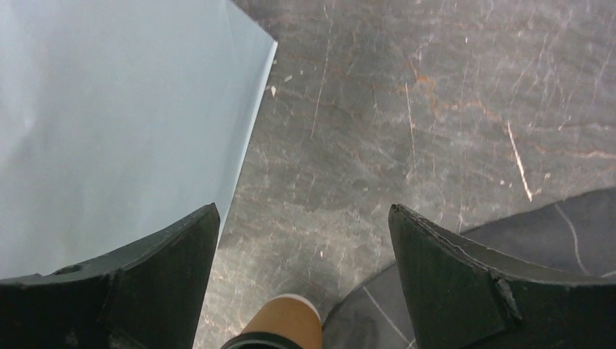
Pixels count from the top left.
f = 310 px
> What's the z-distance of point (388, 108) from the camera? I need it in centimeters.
27.2 centimeters.
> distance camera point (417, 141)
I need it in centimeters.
27.2 centimeters.
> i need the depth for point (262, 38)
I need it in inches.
10.5 inches.
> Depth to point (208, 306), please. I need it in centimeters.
33.1 centimeters.
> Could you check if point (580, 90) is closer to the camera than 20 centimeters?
No.
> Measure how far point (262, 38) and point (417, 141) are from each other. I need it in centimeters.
16.0 centimeters.
